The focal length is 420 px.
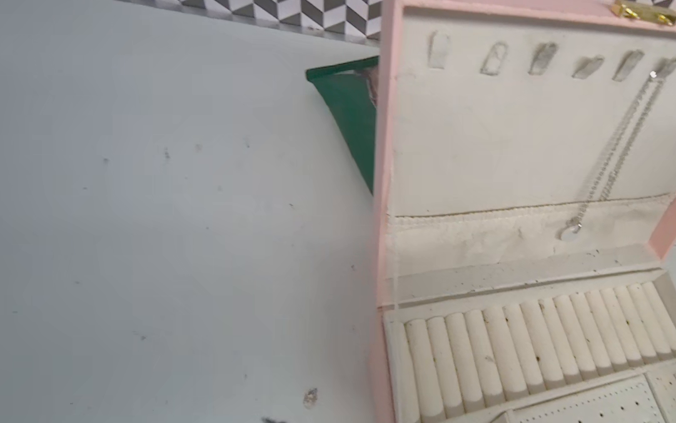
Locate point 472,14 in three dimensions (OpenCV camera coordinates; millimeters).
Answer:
(59, -82, 175)

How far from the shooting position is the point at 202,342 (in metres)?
0.331

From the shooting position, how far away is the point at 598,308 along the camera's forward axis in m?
0.285

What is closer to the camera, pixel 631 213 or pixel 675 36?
pixel 675 36

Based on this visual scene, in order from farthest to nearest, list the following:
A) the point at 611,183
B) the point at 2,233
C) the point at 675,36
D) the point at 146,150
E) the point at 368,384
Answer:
the point at 146,150
the point at 2,233
the point at 368,384
the point at 611,183
the point at 675,36

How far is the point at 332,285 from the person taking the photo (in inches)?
13.89

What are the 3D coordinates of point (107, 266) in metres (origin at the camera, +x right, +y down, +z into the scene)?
(-0.155, 0.036, 0.362)

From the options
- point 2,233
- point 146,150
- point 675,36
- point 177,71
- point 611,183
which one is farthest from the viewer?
point 177,71

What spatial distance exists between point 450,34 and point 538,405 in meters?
0.238

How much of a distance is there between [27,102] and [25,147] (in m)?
0.049

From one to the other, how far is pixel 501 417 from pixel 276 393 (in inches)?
5.99

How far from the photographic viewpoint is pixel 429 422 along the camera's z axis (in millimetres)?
261

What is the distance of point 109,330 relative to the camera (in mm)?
337

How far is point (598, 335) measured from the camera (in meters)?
0.277

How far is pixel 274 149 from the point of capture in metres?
0.426

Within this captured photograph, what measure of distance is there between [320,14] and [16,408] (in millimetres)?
423

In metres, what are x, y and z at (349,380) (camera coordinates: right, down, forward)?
(0.012, 0.113, 0.316)

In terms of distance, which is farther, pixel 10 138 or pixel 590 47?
pixel 10 138

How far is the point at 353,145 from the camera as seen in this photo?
419mm

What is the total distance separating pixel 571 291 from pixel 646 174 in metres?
0.100

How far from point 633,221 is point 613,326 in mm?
78

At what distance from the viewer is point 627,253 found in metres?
0.293

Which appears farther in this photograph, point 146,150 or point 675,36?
point 146,150
